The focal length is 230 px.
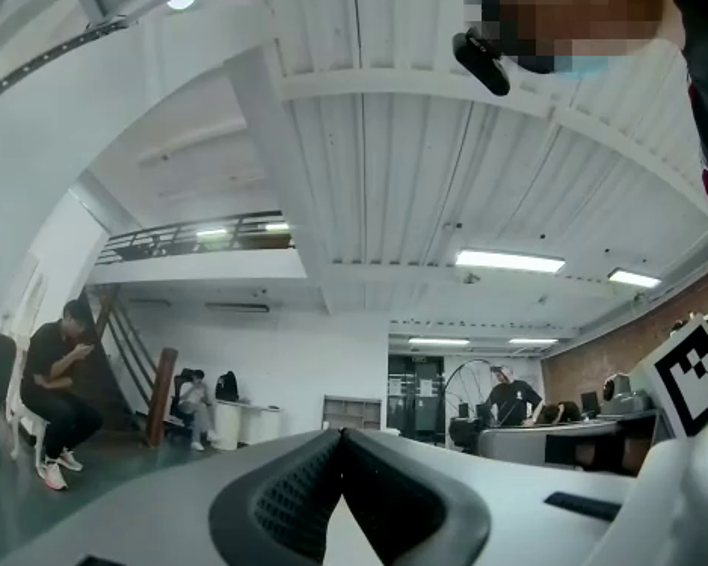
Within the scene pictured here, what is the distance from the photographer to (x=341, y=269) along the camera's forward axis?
3.180 m

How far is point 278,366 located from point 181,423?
7.179 feet

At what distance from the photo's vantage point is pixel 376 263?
3130mm

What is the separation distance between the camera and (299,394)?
3489 mm

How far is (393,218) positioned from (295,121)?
1327 mm

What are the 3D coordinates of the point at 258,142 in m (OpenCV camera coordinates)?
(-0.649, -1.011, 1.448)

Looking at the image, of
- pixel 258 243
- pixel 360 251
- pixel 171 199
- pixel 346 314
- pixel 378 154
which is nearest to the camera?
pixel 378 154

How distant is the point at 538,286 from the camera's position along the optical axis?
10.754 feet

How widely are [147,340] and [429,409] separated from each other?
23.184ft

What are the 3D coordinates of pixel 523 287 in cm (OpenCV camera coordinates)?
(280.7, -0.4, 336.7)

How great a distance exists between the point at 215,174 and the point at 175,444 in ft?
17.424

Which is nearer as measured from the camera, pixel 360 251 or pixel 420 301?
pixel 360 251

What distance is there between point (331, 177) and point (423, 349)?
4832 millimetres

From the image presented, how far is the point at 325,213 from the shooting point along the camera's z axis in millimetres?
2423

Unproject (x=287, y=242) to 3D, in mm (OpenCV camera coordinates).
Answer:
(-1075, -683, 3659)

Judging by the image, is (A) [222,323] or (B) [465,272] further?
(A) [222,323]

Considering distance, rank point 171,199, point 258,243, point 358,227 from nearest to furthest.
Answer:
point 358,227 → point 258,243 → point 171,199

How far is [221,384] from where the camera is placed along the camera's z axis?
308.2 cm

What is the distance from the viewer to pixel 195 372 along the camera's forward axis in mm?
3435

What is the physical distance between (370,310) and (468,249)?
98.72 inches

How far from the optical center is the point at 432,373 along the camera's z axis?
5607mm

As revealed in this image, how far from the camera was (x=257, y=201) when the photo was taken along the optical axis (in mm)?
4251

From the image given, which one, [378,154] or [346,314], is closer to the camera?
[378,154]
